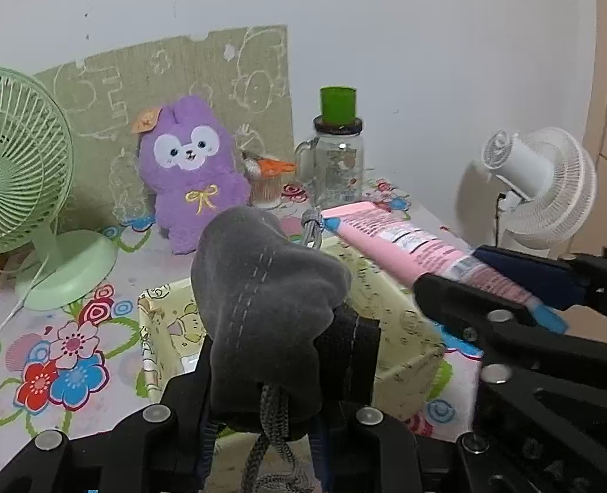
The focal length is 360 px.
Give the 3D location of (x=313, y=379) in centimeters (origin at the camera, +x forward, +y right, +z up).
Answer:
(7.8, 0.3, -3.0)

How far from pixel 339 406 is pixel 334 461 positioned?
0.017 meters

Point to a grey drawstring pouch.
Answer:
[264,307]

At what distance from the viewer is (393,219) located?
0.176 metres

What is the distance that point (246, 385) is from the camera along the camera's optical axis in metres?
0.076

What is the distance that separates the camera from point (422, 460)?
68mm

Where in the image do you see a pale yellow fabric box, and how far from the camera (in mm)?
(401, 343), 271 mm

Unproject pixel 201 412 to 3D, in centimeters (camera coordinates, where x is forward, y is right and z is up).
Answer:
(7.7, -2.4, -4.0)

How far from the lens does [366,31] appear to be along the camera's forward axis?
21.57 inches

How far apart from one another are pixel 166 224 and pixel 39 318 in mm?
221

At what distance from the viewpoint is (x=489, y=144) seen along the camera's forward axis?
0.683m

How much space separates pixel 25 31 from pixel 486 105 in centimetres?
93.3

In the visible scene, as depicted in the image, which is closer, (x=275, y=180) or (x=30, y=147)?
(x=30, y=147)

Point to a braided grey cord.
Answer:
[271, 447]

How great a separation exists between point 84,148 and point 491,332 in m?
0.575

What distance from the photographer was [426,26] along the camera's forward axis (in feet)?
1.904

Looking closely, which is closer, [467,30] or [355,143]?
[355,143]

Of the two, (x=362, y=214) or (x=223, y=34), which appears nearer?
(x=362, y=214)

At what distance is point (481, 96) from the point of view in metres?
0.722

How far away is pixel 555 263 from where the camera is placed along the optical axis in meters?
0.117
